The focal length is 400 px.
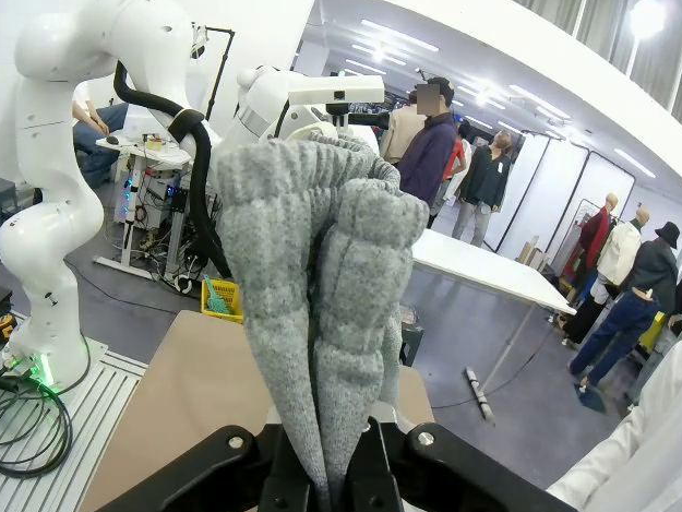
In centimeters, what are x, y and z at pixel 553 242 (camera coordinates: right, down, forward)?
(288.4, -19.3, 484.3)

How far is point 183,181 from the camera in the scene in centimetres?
257.0

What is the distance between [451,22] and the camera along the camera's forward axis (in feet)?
11.00

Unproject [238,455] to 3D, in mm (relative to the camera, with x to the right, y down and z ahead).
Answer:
(-26, 50, 89)

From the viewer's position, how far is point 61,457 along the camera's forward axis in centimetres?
51.9

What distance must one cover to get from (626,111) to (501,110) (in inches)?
106.29

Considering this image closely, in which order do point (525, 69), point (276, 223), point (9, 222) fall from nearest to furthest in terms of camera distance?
point (276, 223)
point (9, 222)
point (525, 69)

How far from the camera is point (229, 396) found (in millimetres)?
668

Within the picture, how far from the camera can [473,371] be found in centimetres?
258.9

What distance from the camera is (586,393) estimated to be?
8.865ft

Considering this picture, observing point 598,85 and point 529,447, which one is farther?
point 598,85

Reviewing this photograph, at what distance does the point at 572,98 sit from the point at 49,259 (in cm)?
493.7

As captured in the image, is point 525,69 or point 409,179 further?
point 525,69

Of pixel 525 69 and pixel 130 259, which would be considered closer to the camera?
pixel 130 259

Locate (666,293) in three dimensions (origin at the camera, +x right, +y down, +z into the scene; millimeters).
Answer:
(2680, 281, 2462)

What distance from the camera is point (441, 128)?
2.34 metres

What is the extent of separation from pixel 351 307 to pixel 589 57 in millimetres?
4678

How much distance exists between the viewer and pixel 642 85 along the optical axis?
10.505 feet

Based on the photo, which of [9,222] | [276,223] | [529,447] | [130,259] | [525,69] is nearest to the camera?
[276,223]

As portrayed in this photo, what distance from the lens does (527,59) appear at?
11.263 ft

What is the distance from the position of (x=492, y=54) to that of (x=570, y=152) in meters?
2.03

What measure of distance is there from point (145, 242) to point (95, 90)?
1.69 metres

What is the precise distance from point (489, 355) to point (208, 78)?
2.82 meters
